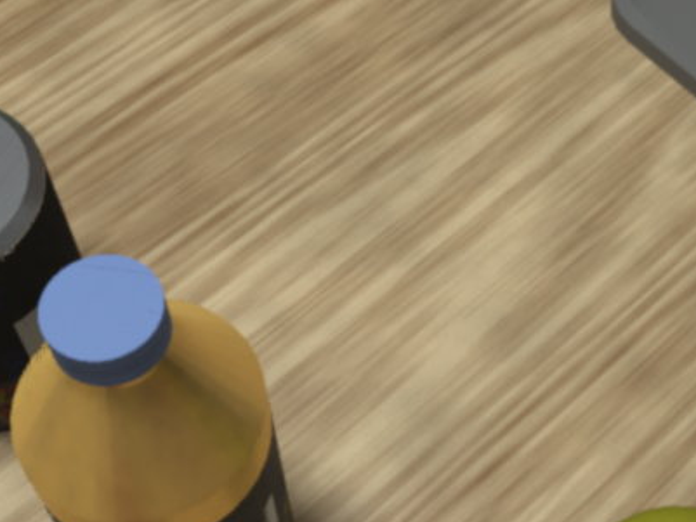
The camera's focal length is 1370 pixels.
(1) How much distance separates the camera from pixel column 509, row 257? No need to be exact.
Solution: 55 centimetres.
(2) what depth is pixel column 78, row 214 at
No need to be exact.
Solution: 57 centimetres.
(3) What's the depth of pixel column 264, row 515 in this frame? No need to be exact.
Solution: 41 centimetres.
(4) distance from camera to pixel column 243, row 363? No need to be exact.
Solution: 38 centimetres.
(5) What's the z-distance of pixel column 379, row 238 from the camera? No need to be exact.
Solution: 56 centimetres.
